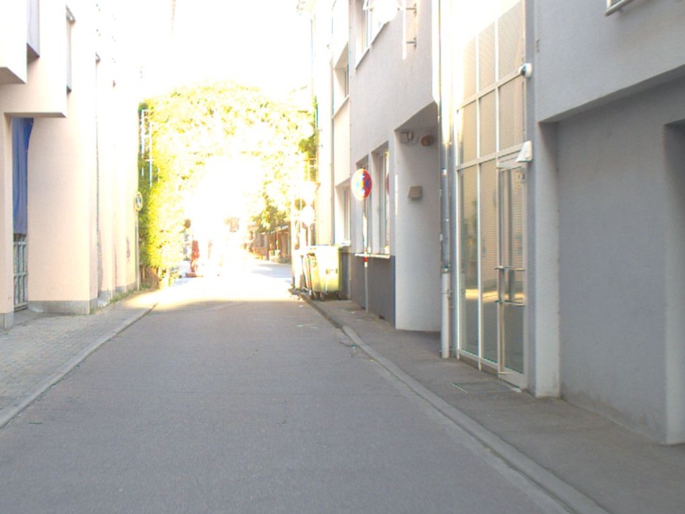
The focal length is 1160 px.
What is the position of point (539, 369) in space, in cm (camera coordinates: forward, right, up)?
(1176, 194, -106)

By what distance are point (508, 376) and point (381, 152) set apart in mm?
11212

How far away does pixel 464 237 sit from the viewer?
15412mm

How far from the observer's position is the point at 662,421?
365 inches

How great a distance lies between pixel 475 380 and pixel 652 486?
5682 millimetres

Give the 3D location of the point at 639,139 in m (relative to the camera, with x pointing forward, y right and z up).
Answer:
(9.61, 2.38, 0.90)

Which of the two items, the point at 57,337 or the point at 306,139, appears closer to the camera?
the point at 57,337

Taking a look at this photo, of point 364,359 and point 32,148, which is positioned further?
point 32,148

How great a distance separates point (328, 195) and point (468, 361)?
70.6 ft

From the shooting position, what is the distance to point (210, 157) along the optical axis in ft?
134

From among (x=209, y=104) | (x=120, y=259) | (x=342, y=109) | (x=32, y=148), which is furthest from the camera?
(x=209, y=104)

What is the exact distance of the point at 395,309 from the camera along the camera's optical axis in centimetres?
2079

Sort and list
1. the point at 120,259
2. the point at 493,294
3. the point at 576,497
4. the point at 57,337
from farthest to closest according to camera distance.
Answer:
the point at 120,259, the point at 57,337, the point at 493,294, the point at 576,497

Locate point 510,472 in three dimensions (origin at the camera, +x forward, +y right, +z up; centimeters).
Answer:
(848, 119, -147)

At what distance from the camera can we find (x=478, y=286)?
14111 mm

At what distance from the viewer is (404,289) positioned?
20.6 meters

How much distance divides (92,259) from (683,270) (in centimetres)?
1759

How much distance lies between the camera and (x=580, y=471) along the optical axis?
325 inches

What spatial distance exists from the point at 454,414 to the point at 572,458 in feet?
8.03

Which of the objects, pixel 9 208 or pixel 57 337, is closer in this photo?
pixel 57 337

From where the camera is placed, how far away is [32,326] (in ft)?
67.8

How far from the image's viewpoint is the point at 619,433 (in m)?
9.77

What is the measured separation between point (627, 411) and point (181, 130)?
3153 centimetres
